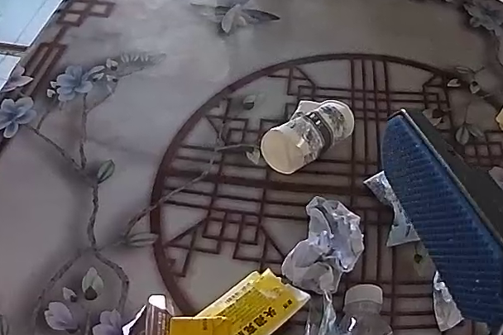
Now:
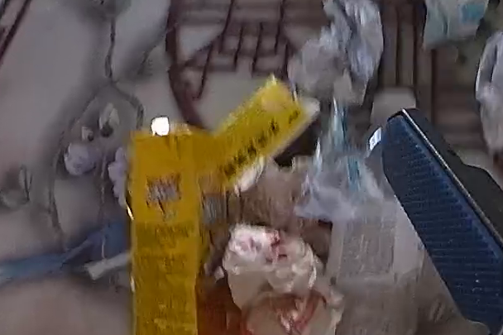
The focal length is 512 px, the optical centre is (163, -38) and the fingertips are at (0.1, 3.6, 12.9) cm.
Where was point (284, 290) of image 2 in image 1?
out of view
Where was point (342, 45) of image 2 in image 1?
[328, 245]
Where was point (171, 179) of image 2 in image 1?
out of view
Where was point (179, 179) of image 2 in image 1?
out of view
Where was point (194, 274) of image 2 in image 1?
out of view
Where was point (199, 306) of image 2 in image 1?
out of view
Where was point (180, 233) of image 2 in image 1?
out of view
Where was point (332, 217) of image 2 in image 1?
out of view
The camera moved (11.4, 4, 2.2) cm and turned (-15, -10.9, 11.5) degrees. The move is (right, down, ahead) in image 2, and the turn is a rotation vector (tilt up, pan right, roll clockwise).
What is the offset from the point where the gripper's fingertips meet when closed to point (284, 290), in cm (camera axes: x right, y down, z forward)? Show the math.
Match in image 1: out of view, so can't triangulate
Estimated depth ≈ 21.4 cm
Right of the camera ≈ 6.1 cm
Down from the camera ≈ 16.5 cm
Offset = (right, down, depth) − fingertips = (6.1, 16.5, 21.4) − (0.1, 3.6, 12.9) = (6.0, 12.9, 8.5) cm
Between the fingers? no
